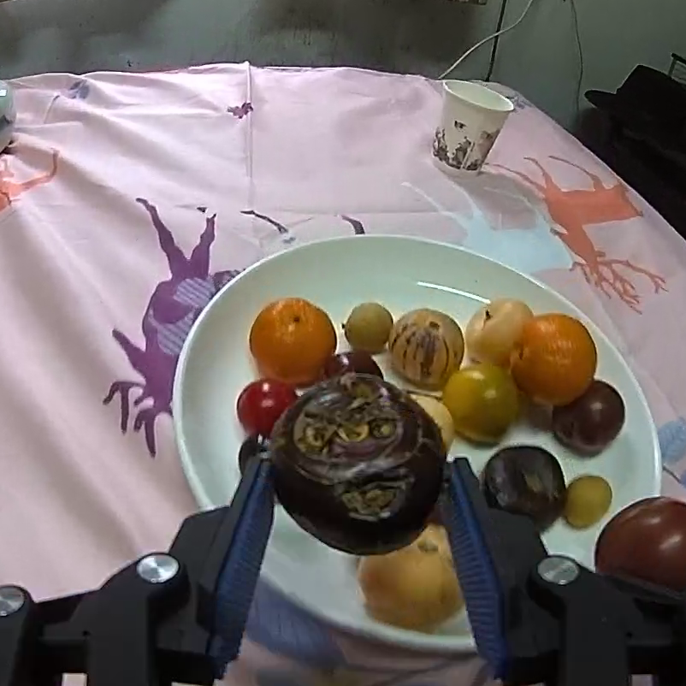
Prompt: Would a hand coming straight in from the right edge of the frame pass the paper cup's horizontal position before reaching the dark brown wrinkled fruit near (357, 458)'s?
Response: Yes

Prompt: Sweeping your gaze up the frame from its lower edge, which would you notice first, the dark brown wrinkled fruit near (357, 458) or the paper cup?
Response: The dark brown wrinkled fruit

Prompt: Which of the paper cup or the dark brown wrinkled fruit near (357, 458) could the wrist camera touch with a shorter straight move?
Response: The dark brown wrinkled fruit

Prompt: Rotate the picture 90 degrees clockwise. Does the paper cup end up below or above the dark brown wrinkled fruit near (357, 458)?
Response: Below

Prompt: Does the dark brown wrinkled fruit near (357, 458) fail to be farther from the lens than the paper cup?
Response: Yes

